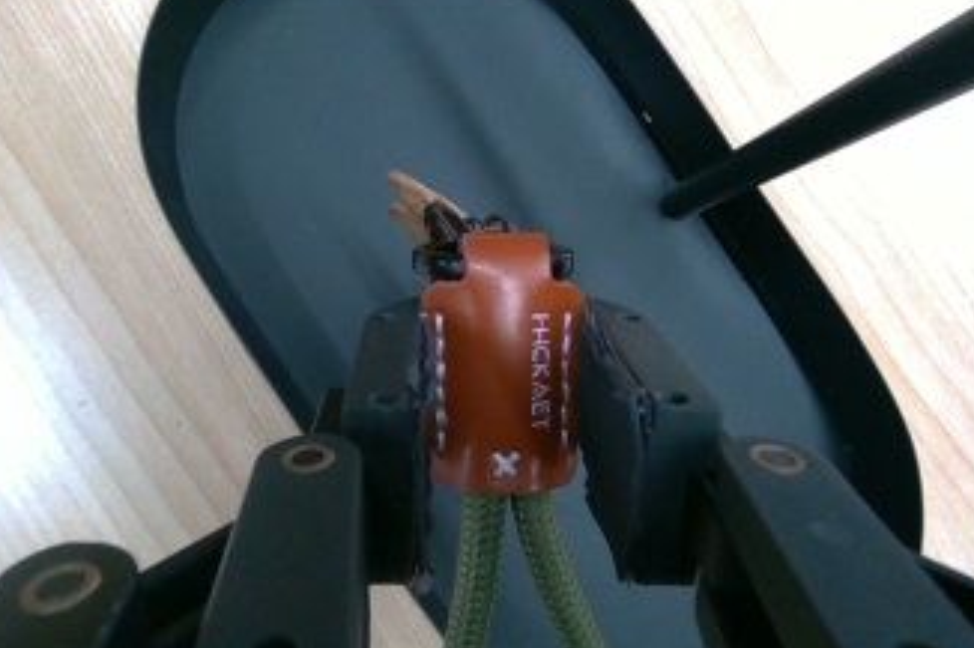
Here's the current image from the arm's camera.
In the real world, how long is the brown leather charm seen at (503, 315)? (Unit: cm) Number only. 3.3
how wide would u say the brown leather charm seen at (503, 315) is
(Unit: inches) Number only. 0.8
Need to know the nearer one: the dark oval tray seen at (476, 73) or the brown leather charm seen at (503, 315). brown leather charm
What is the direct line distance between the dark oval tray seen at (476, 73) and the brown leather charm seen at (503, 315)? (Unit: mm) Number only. 165
